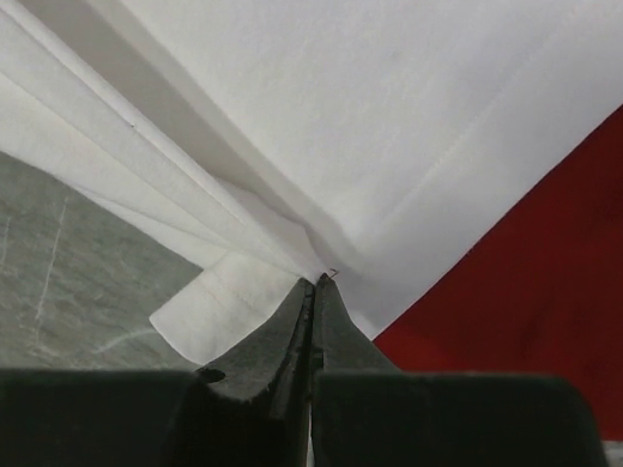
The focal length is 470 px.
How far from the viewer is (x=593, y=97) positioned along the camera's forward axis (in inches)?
4.49

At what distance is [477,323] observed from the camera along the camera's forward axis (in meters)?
0.172

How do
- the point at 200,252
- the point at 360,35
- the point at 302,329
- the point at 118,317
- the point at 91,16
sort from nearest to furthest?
the point at 302,329 → the point at 360,35 → the point at 91,16 → the point at 200,252 → the point at 118,317

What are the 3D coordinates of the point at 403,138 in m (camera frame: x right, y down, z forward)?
(0.027, -0.028, 0.136)

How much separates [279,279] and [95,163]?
76 mm

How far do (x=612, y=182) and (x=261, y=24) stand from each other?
106mm

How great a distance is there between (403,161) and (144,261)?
0.130 m

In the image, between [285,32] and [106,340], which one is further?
[106,340]

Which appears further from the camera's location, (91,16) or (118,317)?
(118,317)

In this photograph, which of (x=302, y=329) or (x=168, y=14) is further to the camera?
(x=168, y=14)

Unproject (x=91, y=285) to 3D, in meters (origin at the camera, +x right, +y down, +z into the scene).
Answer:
(-0.105, 0.025, 0.229)

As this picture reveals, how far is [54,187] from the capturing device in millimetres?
200

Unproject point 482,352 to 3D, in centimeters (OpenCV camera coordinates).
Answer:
(6.7, 4.7, 18.1)

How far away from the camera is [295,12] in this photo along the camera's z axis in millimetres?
124

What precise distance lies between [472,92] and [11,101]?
0.151 metres

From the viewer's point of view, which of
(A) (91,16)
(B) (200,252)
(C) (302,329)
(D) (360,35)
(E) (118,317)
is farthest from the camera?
(E) (118,317)

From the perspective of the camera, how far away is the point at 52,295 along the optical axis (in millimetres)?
239

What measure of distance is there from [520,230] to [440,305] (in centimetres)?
4.4

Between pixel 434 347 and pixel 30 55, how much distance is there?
0.175 m

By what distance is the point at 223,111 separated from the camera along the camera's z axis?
0.490 ft

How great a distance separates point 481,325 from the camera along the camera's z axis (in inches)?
6.78

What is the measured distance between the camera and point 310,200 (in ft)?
0.514

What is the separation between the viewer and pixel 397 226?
0.150 metres
